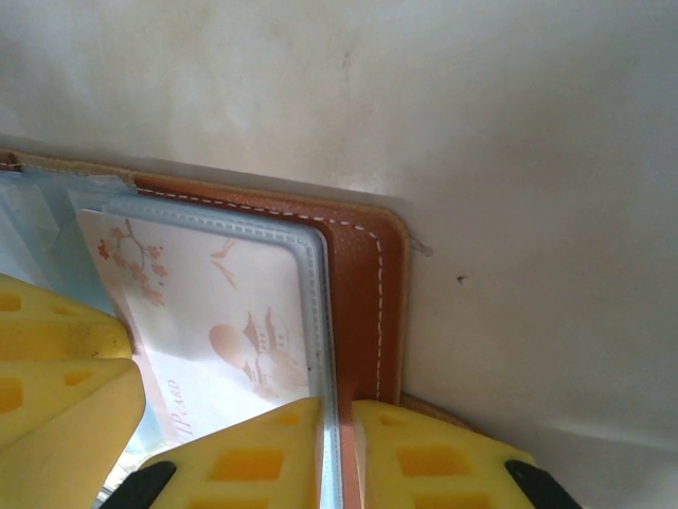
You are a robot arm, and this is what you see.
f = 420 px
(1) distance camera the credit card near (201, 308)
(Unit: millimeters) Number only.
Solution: 92
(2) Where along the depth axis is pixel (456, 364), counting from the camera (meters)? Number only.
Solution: 0.077
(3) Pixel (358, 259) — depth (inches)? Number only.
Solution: 2.8
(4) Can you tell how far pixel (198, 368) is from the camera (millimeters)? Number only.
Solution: 105
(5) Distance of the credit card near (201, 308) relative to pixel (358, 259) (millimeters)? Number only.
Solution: 41
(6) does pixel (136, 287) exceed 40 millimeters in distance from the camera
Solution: Yes.
